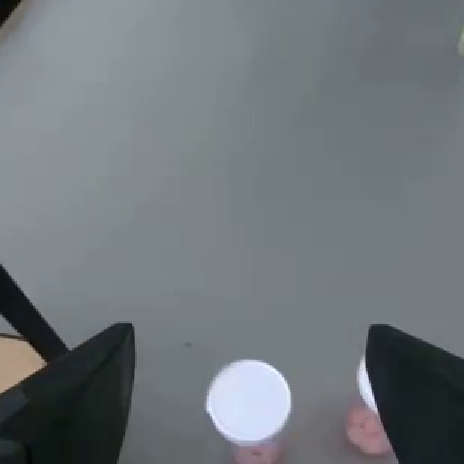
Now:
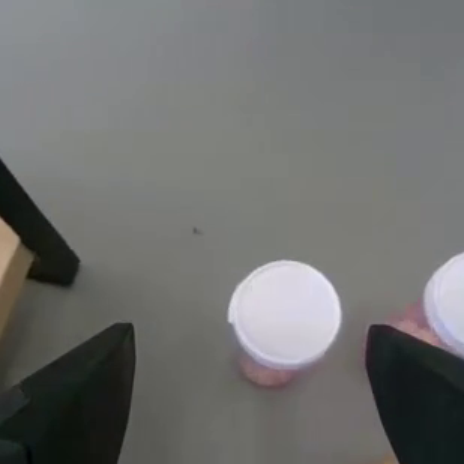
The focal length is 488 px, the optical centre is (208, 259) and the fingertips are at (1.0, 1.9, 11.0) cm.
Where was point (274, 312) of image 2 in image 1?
[239, 401]
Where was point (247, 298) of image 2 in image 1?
[217, 390]
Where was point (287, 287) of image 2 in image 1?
[248, 381]
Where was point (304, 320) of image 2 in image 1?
[262, 404]
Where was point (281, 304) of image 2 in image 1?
[244, 394]
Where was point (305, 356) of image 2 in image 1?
[268, 433]
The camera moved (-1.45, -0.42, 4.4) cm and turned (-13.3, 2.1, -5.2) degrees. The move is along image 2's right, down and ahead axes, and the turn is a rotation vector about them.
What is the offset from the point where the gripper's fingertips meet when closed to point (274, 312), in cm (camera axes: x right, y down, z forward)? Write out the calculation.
Match in image 1: (239, 401)
Lens distortion: small
With the camera's turn undone = (239, 401) rotated by (13.3, -2.1, 5.2) degrees = (213, 285)
Shift in x = 213 − 274 = -61 px
Pixels from centre = 213 − 208 = 5 px
Depth = (focal length × move right − pixels from centre × move ahead) ÷ shift = (488 × (-1.45) − 5 × 4.4) ÷ (-61) = (-707.6 − 22) ÷ (-61) = -729.6 ÷ (-61) = 12.0 cm
Right of the camera = (x − centre x) × depth ÷ focal length = (274 − 208) × 12.0 ÷ 488 = 1.6 cm
Down from the camera = (y − centre y) × depth ÷ focal length = (312 − 259) × 12.0 ÷ 488 = 1.3 cm
Offset = (right, down, depth) − fingertips = (1.6, 1.3, 12.0) − (1.0, 1.9, 11.0) = (0.6, -0.6, 1.0) cm
Between the fingers? maybe
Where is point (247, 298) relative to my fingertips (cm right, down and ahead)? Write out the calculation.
Match in image 1: (217, 390)
Lens distortion: small
With the camera's turn undone = (217, 390) rotated by (13.3, -2.1, 5.2) degrees = (193, 273)
Shift in x = 193 − 247 = -54 px
Pixels from centre = 193 − 208 = -15 px
Depth = (focal length × move right − pixels from centre × move ahead) ÷ shift = (488 × (-1.45) − (-15) × 4.4) ÷ (-54) = (-707.6 − (-66)) ÷ (-54) = -641.6 ÷ (-54) = 11.9 cm
Right of the camera = (x − centre x) × depth ÷ focal length = (247 − 208) × 11.9 ÷ 488 = 1.0 cm
Down from the camera = (y − centre y) × depth ÷ focal length = (298 − 259) × 11.9 ÷ 488 = 1.0 cm
Offset = (right, down, depth) − fingertips = (1.0, 1.0, 11.9) − (1.0, 1.9, 11.0) = (0.0, -0.9, 0.9) cm
Between the fingers? maybe
